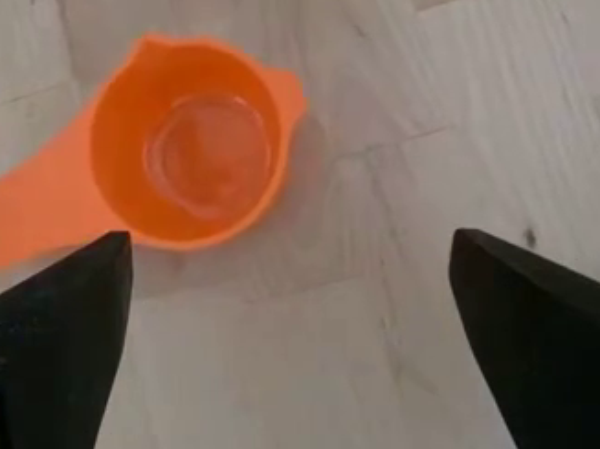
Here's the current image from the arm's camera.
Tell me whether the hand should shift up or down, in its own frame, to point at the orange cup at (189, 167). Shift down.
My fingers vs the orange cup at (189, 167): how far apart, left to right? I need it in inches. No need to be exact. Left 1 inch.
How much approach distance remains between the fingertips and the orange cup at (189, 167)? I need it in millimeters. Around 123 millimeters.
